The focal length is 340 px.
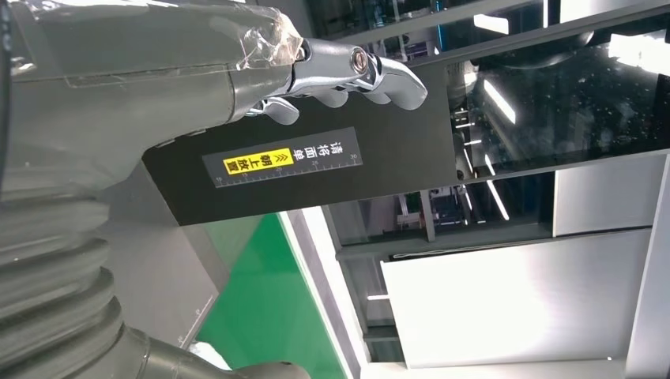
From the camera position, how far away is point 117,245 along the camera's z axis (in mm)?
395
